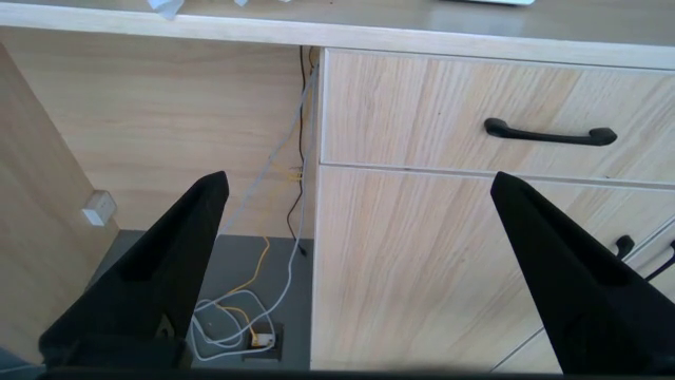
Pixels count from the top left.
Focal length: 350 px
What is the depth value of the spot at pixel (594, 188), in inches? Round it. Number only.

16

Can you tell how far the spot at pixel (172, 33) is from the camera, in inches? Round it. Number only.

11

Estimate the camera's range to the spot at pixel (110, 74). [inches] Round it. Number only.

33

